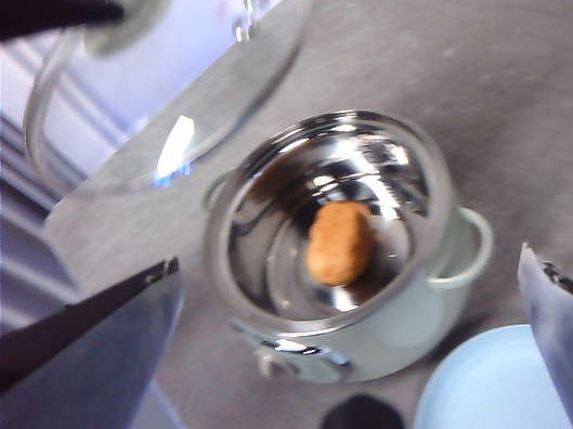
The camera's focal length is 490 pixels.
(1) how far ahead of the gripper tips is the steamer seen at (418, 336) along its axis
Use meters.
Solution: 0.224
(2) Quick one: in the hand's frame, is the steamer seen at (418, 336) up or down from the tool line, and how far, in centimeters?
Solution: 20.6 down
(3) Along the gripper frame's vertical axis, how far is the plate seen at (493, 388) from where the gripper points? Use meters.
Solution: 0.254 down
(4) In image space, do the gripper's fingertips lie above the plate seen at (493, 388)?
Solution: Yes.
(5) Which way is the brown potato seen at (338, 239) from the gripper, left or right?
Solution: left
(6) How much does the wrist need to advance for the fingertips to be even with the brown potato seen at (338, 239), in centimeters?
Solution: 28.6
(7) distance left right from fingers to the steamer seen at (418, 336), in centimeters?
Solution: 5.5 right
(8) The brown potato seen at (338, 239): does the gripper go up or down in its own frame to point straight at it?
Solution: down
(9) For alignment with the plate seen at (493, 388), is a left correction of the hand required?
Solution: No.
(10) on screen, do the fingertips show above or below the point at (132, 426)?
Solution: Above.
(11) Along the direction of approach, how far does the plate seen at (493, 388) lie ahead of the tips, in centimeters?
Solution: 21.5
